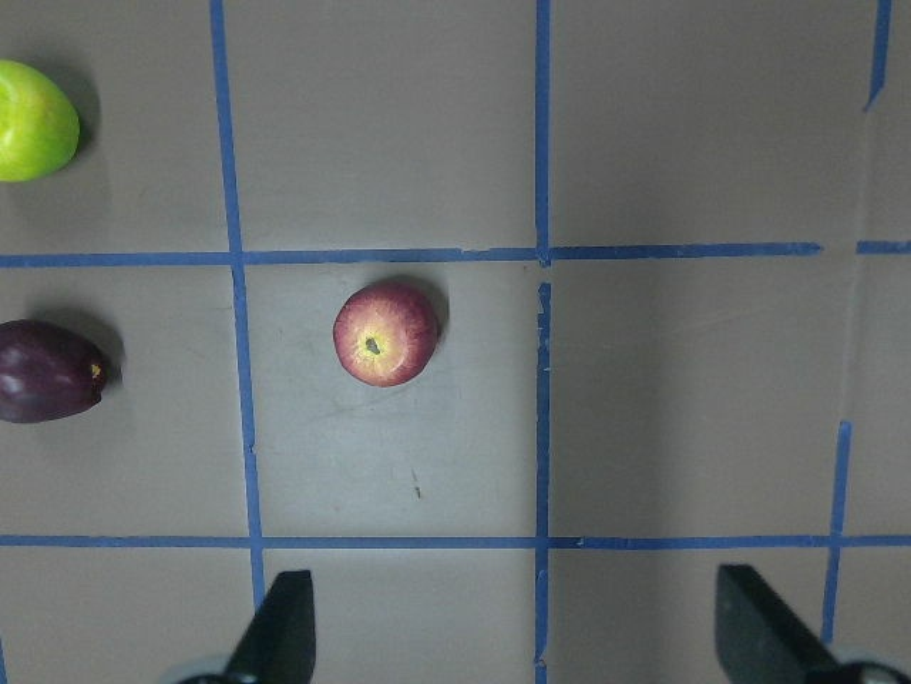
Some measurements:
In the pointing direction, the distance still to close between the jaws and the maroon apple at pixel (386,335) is 0.31 m.
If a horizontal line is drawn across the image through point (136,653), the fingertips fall above it.
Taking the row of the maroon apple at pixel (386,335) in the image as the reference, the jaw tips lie below it.
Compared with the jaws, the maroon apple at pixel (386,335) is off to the left.
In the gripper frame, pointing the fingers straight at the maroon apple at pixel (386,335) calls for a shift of 0.07 m left and 0.03 m up.
